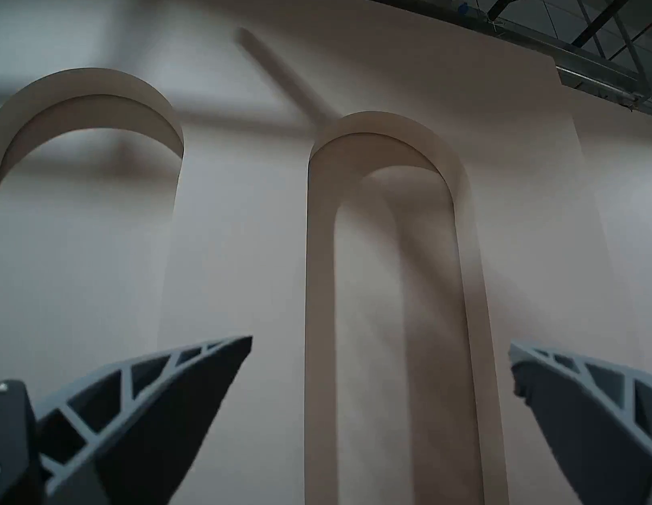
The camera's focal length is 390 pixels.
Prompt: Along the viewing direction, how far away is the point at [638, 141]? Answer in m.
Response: 2.68

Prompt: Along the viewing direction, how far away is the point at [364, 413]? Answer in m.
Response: 1.58

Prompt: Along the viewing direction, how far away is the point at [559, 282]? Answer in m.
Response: 1.76

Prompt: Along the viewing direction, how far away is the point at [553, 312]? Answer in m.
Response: 1.70

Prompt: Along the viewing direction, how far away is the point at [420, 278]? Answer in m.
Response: 1.82

